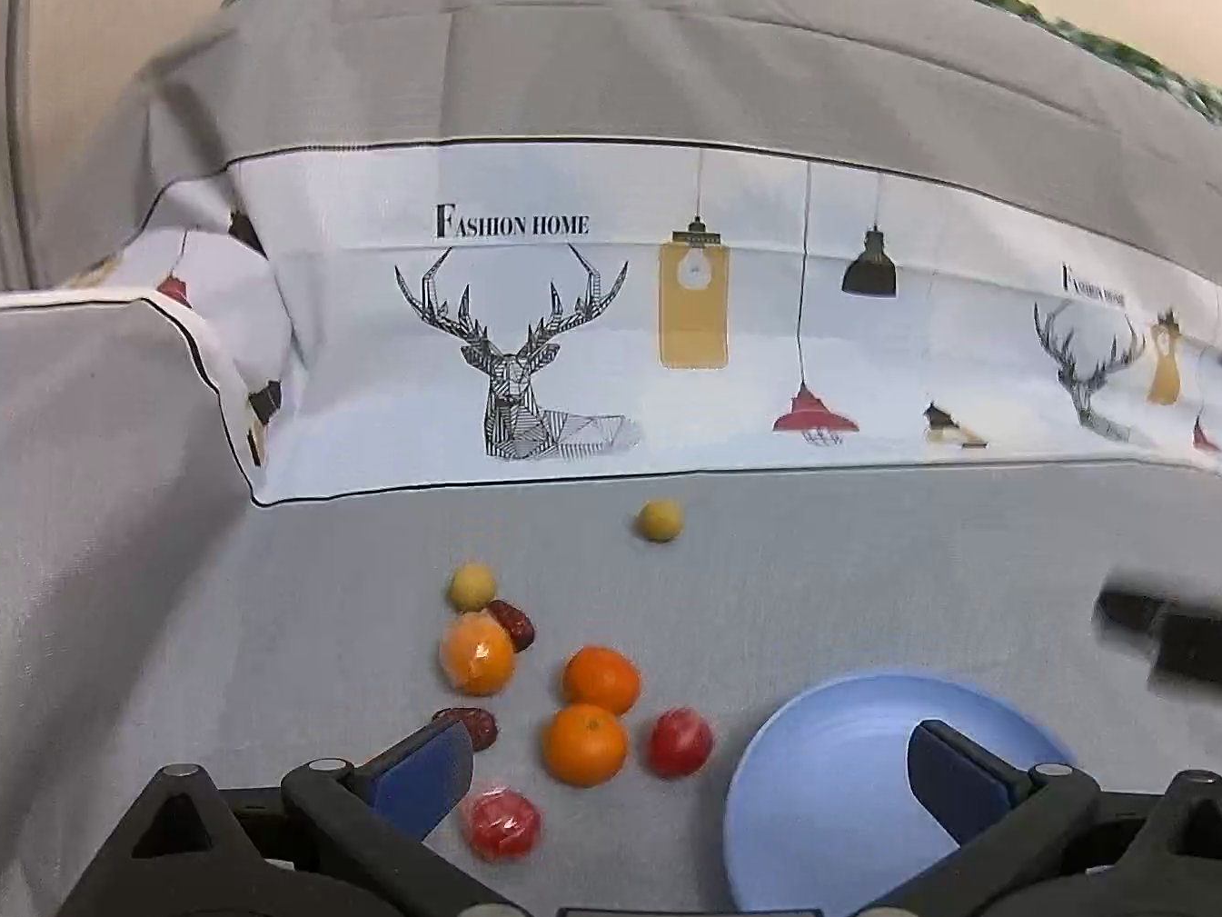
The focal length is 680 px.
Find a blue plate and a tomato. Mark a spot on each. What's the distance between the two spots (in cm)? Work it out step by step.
Blue plate: at (828, 827), depth ≈ 29.7 cm
Tomato: at (680, 741), depth ≈ 30.8 cm
Difference across the image ≈ 8.1 cm
Depth difference = 30.8 - 29.7 = 1.1 cm
Distance = sqrt(difference across the image^2 + depth difference^2) = sqrt(8.1^2 + 1.1^2) = 8.2 cm
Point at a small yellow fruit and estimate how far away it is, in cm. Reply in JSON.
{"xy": [474, 584], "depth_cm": 36.4}
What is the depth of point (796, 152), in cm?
50.9
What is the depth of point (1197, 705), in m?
0.377
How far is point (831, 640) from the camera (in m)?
0.396
